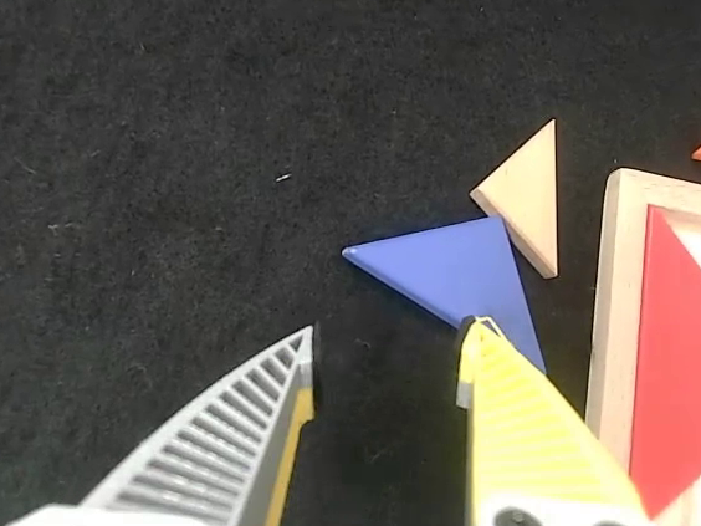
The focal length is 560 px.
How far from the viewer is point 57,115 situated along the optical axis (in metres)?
0.160

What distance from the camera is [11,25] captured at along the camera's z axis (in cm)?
16.2

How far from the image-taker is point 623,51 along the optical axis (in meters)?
0.191

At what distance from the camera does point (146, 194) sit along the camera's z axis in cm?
15.9

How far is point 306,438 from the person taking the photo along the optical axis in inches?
6.05

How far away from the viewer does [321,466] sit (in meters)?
0.153

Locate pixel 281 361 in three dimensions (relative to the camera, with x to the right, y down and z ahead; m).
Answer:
(-0.015, 0.021, 0.123)

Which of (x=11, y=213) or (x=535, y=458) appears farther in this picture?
(x=11, y=213)

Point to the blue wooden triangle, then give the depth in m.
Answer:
[454,272], 0.160 m

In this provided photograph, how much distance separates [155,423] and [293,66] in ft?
0.361

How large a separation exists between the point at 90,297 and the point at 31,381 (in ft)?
0.082

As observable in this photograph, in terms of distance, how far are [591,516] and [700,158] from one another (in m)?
0.154

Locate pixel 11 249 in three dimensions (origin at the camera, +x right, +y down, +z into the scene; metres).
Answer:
(-0.091, -0.004, 0.152)

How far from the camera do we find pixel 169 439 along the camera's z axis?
0.312ft

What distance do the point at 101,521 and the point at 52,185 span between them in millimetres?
110

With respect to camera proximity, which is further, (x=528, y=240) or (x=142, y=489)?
(x=528, y=240)

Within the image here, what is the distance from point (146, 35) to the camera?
0.168 m

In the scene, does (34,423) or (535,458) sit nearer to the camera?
(535,458)
